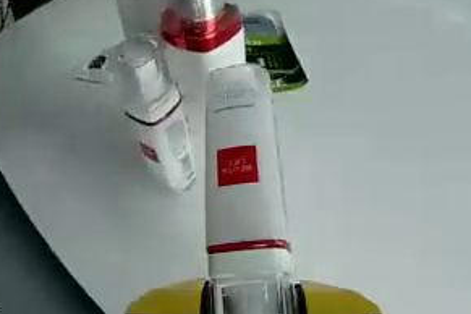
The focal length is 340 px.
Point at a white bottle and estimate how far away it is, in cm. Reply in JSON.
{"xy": [248, 238], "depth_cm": 10.7}
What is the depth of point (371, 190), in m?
0.247
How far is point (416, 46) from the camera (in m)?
0.383
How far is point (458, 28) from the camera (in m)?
0.422
